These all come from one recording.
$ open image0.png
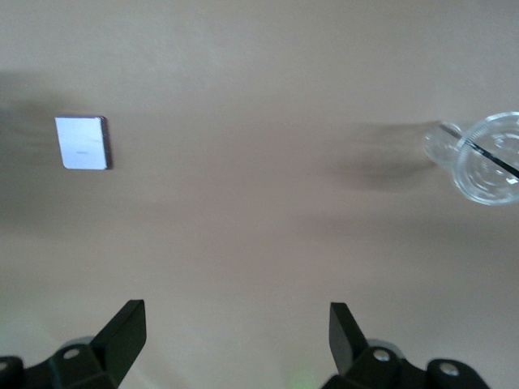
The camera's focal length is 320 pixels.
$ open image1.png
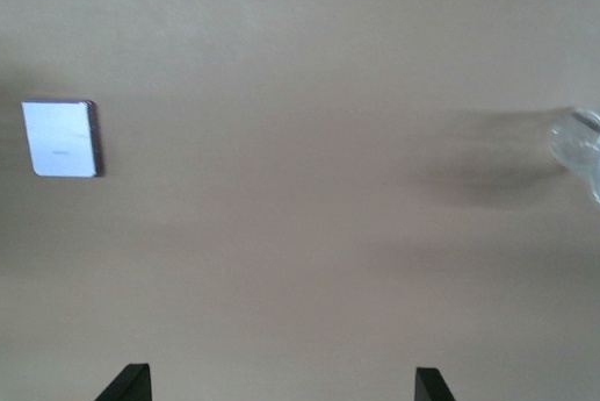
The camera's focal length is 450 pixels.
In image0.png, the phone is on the left.
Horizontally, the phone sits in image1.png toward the left.
